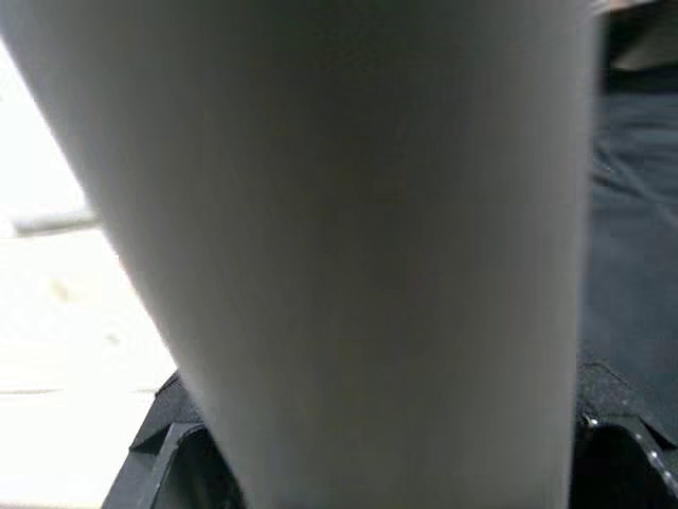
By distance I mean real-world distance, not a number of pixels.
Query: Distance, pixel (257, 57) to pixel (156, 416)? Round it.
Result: about 5 centimetres
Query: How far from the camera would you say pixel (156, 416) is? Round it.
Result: about 7 centimetres
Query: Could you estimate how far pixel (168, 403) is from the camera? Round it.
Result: about 7 centimetres
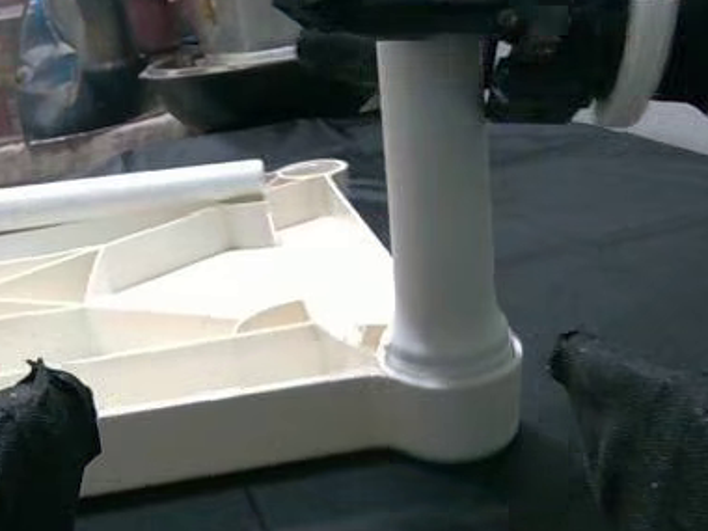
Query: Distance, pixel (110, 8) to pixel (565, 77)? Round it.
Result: about 109 centimetres
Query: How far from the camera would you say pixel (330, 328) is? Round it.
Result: about 31 centimetres
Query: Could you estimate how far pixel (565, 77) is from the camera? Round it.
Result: about 25 centimetres
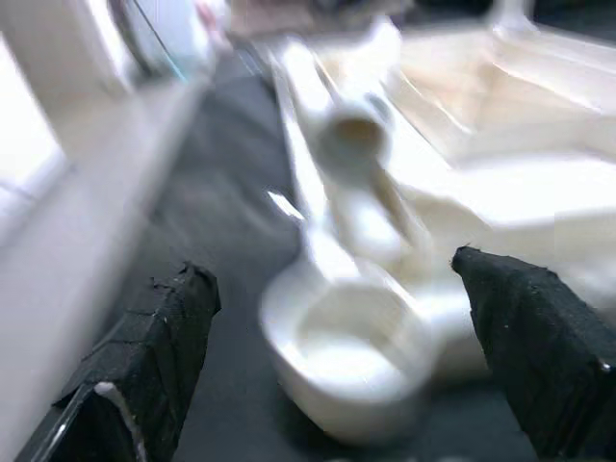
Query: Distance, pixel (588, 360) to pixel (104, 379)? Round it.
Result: about 7 centimetres
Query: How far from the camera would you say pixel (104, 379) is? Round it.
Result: about 6 centimetres
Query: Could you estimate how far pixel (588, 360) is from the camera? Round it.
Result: about 6 centimetres
